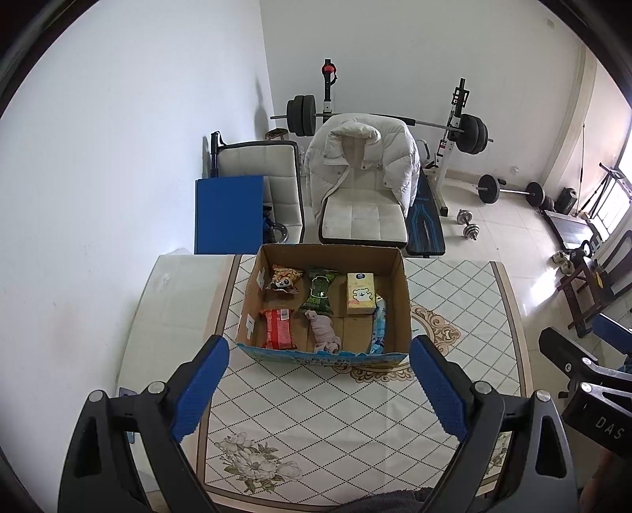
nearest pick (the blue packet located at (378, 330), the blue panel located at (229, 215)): the blue packet
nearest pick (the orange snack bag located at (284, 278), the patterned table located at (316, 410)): the patterned table
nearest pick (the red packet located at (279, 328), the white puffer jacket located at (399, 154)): the red packet
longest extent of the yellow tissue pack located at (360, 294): 9.9 centimetres
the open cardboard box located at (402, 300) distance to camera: 50.0 centimetres
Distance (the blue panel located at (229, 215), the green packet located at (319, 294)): 62.1 centimetres
